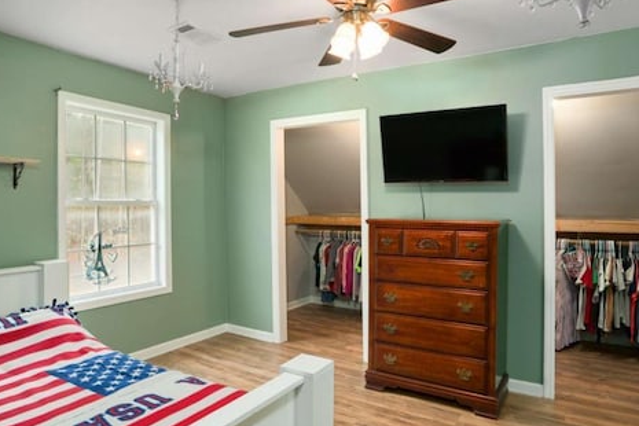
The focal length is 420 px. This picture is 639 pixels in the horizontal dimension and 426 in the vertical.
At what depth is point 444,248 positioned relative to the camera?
272 centimetres

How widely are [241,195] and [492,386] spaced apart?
2798 mm

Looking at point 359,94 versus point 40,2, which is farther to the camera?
point 359,94

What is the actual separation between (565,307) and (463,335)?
168 centimetres

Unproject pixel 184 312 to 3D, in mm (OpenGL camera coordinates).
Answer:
(-1241, -921, -3957)

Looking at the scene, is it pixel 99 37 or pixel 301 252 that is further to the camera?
pixel 301 252

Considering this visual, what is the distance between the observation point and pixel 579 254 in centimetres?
364

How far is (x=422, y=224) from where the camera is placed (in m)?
2.79

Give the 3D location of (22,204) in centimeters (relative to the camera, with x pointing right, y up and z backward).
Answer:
(-197, 6, -287)

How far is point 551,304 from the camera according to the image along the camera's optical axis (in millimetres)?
2782

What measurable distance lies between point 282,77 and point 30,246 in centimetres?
226

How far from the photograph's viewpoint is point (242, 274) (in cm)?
428

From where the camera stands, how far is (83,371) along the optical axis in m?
2.05

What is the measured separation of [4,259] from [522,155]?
3.51 metres

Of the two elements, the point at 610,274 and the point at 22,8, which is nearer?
the point at 22,8

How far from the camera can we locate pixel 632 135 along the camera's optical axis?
3263mm

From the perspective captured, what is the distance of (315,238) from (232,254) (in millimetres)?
1504

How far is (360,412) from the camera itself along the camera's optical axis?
269cm

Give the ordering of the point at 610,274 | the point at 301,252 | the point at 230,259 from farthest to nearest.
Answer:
the point at 301,252, the point at 230,259, the point at 610,274

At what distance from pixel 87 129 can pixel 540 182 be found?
339 cm

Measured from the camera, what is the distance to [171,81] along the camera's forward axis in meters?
2.24

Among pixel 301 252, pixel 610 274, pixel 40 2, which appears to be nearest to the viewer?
pixel 40 2

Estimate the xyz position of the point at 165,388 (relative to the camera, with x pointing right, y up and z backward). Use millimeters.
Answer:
(-665, -759, -1862)
